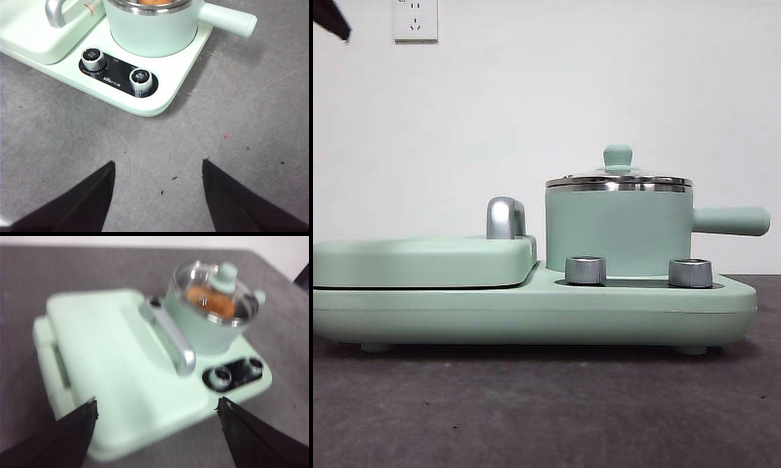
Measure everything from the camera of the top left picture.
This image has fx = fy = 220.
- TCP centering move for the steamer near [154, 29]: left: 0.005 metres, then up: 0.074 metres
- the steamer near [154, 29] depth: 0.306 metres
